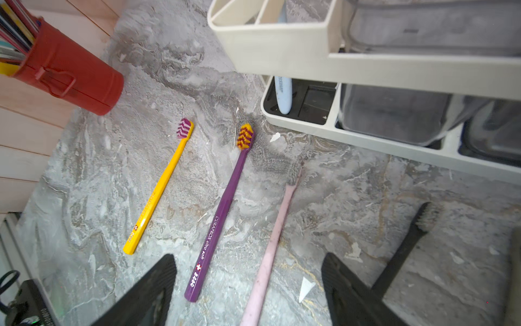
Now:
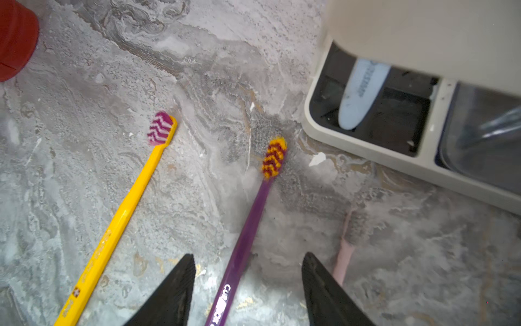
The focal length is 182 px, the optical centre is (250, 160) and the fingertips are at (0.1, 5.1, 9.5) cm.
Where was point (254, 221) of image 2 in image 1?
[235, 178]
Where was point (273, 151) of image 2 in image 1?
[243, 132]
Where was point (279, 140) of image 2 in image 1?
[246, 126]
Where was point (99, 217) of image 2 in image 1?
[150, 186]
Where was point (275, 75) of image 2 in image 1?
[251, 89]
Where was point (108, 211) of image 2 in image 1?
[154, 182]
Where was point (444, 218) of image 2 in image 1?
[355, 165]
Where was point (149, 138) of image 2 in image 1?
[177, 135]
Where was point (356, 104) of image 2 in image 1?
[282, 97]
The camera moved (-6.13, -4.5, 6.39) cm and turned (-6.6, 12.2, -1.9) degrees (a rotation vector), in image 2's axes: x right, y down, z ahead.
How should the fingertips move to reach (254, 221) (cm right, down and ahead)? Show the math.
In image 1: (235, 178)
Lens distortion: small
Without the rotation = (235, 178) rotated by (6.6, -12.2, 1.9) degrees = (195, 156)
Shift in y = 156 - 221 = -65 px
Pixels from centre = 156 - 160 = -4 px
Depth = (focal length * move down - pixels from centre * move ahead) / shift = (182 * (-4.5) - (-4) * 6.39) / (-65) = (-819 - (-25.56)) / (-65) = -793.44 / (-65) = 12.2 cm
Right of the camera ≈ 0.3 cm
Down from the camera ≈ 3.8 cm
Offset = (right, down, depth) - fingertips = (0.3, 3.8, 12.2) - (0.1, 5.1, 9.5) = (0.2, -1.3, 2.7) cm
Between the fingers? no
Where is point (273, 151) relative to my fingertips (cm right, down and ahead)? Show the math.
In image 1: (243, 132)
Lens distortion: small
Without the rotation = (243, 132) rotated by (6.6, -12.2, 1.9) degrees = (204, 108)
Shift in x = 204 - 273 = -69 px
Pixels from centre = 204 - 250 = -46 px
Depth = (focal length * move right - pixels from centre * move ahead) / shift = (182 * (-6.13) - (-46) * 6.39) / (-69) = (-1115.66 - (-293.94)) / (-69) = -821.72 / (-69) = 11.9 cm
Right of the camera = (x - centre x) * depth / focal length = (273 - 250) * 11.9 / 182 = 1.5 cm
Down from the camera = (y - centre y) * depth / focal length = (151 - 160) * 11.9 / 182 = -0.6 cm
Offset = (right, down, depth) - fingertips = (1.5, -0.6, 11.9) - (0.1, 5.1, 9.5) = (1.4, -5.7, 2.4) cm
Between the fingers? no
